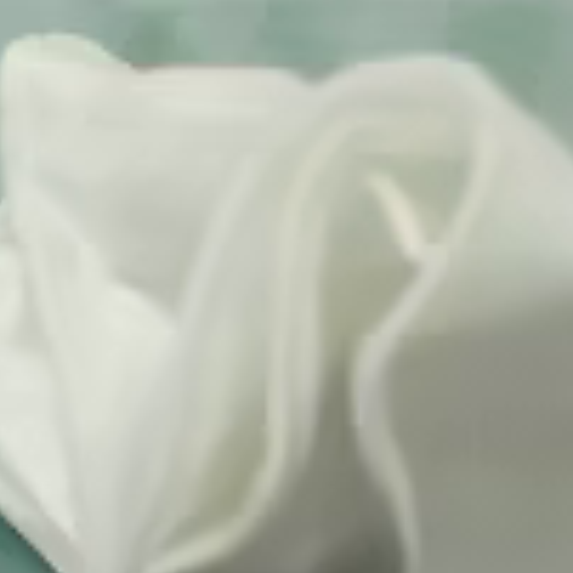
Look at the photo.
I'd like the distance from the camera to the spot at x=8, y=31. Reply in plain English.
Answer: The spot at x=8, y=31 has a depth from the camera of 58.9 cm.
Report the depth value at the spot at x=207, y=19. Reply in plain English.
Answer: The spot at x=207, y=19 is at a depth of 53.6 cm.
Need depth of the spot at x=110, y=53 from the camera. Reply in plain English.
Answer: The distance between the lens and the spot at x=110, y=53 is 55.4 cm.
